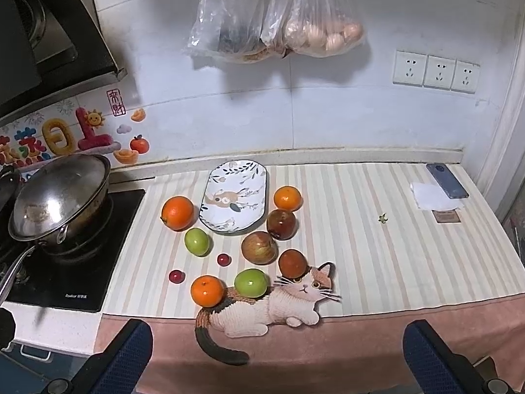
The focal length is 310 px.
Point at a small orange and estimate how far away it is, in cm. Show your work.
Pixel: (207, 290)
Edges: (195, 279), (219, 302)
Span in pixels = sqrt((219 - 195)^2 + (302 - 279)^2) = 33 px
True span ≈ 6.2 cm
Depth = focal length * true span / span in pixels = 310 * 6.2 / 33 = 58.2 cm
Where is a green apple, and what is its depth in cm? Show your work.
Pixel: (250, 281)
Edges: (234, 280), (267, 285)
Span in pixels = sqrt((267 - 234)^2 + (285 - 280)^2) = 33 px
True span ≈ 6.3 cm
Depth = focal length * true span / span in pixels = 310 * 6.3 / 33 = 59.2 cm
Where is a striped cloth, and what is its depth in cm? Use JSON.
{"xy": [411, 261], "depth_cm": 60.7}
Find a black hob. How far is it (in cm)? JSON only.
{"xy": [60, 281], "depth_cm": 61.5}
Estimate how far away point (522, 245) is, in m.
0.710
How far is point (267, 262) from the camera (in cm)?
62.4
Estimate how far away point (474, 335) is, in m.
0.479
